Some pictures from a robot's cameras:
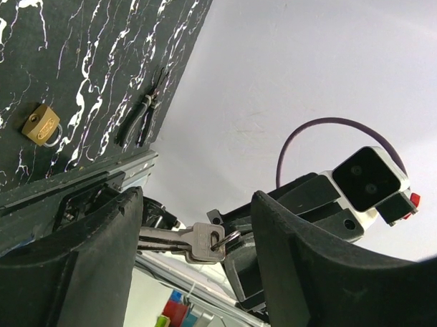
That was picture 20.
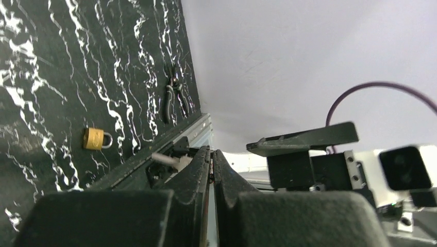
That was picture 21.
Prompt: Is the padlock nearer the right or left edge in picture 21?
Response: left

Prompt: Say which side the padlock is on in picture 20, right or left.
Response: left

